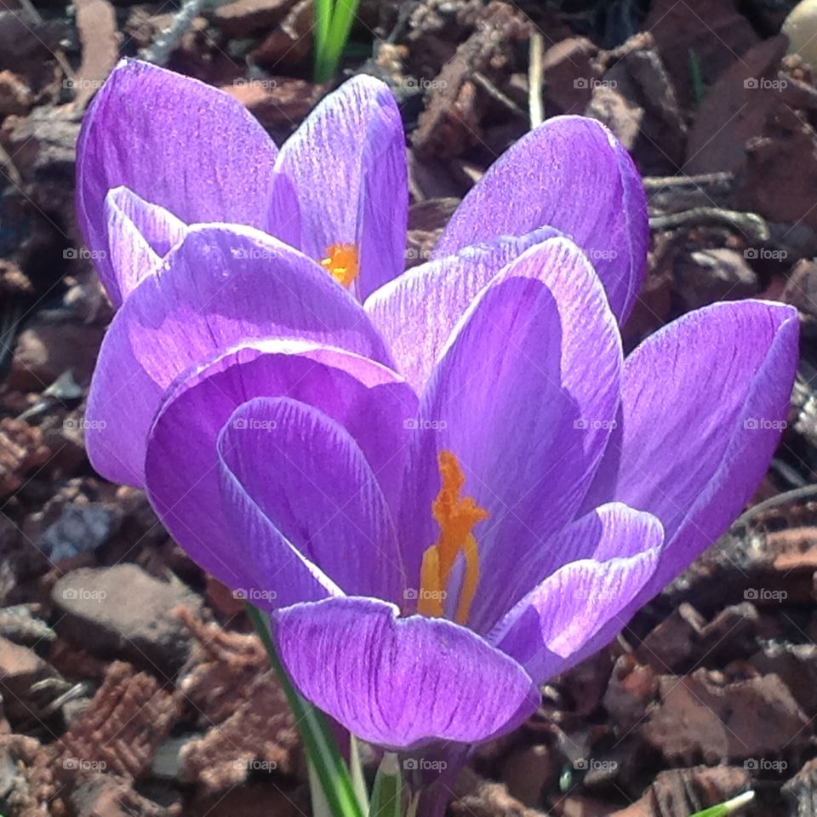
What's the 3D distance the crocus flower cluster at <409, 394> to the crocus petal at <519, 412>?
Answer: roughly 1.3 centimeters
Depth of the flower center at <451, 543> from the viewer?
Answer: roughly 19.2 centimeters
Would you mind estimating how wide the crocus flower cluster is?
Answer: roughly 7.4 centimeters
What width must the gripper clear to close on the crocus petal at <519, 412>?
Answer: roughly 1.9 centimeters
